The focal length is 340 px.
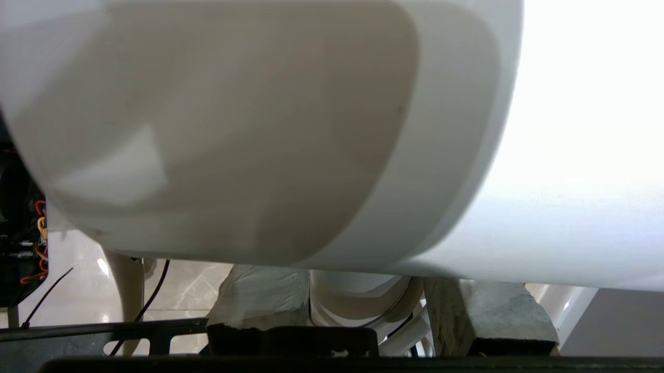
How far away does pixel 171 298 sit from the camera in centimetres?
87.9

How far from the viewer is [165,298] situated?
0.874 metres

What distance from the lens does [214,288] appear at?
0.908 metres

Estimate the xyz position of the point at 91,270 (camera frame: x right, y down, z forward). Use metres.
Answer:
(-0.403, 0.137, 0.554)

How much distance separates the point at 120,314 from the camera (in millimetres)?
601

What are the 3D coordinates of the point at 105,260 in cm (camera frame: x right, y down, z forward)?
(-38.3, 12.2, 56.1)

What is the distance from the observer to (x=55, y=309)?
557mm

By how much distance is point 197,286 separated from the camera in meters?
0.892

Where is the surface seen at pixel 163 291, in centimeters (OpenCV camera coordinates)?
(-44.0, 27.1, 86.8)

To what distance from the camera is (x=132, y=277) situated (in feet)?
2.074

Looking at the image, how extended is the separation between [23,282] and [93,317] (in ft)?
0.395

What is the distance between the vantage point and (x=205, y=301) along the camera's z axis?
90.8cm

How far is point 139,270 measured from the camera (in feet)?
2.128
